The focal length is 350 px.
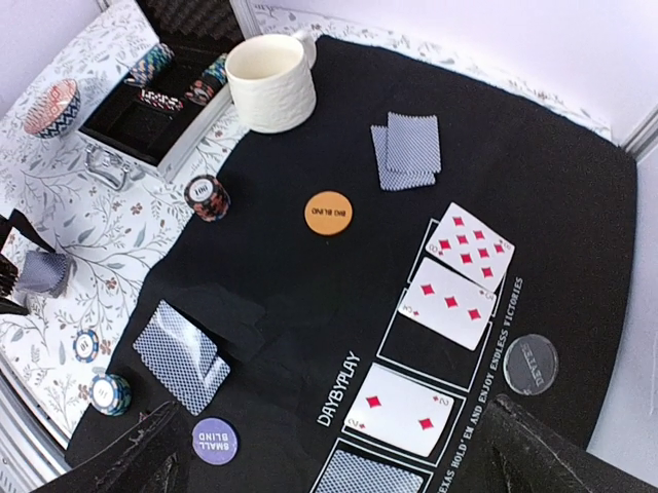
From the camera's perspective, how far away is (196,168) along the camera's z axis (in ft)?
1.303

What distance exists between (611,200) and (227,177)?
48.6 cm

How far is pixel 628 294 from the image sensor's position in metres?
0.316

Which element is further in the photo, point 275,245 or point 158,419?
point 275,245

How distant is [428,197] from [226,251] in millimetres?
219

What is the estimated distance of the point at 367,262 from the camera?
34.1cm

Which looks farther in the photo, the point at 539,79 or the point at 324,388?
the point at 539,79

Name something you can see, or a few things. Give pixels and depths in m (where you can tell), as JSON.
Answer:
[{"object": "dark blue disc", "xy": [214, 440], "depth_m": 0.281}, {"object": "orange disc", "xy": [329, 214], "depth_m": 0.360}, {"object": "clear disc", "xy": [531, 363]}]

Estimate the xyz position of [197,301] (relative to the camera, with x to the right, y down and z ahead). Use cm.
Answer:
(-13.2, 5.6, 32.9)

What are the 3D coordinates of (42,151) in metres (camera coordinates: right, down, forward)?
(-0.492, -0.160, 0.443)

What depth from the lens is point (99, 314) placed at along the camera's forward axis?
1.101 feet

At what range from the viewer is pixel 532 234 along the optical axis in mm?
341

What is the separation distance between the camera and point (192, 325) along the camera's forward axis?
31.8cm

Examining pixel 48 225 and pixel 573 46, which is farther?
pixel 48 225

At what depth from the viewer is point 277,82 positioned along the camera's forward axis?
0.338m

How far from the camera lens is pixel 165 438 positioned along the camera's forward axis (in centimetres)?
8.0

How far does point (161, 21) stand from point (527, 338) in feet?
2.119

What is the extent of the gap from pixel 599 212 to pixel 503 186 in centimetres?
14.3
